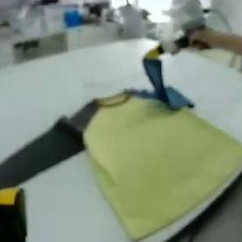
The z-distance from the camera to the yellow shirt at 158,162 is 39.7 centimetres.
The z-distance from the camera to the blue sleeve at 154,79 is 49.4 centimetres.
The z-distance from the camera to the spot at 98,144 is 45.0 centimetres.
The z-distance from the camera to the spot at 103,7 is 375.2 centimetres.
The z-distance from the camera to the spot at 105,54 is 107.1 centimetres.
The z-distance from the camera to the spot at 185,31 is 37.2 centimetres.
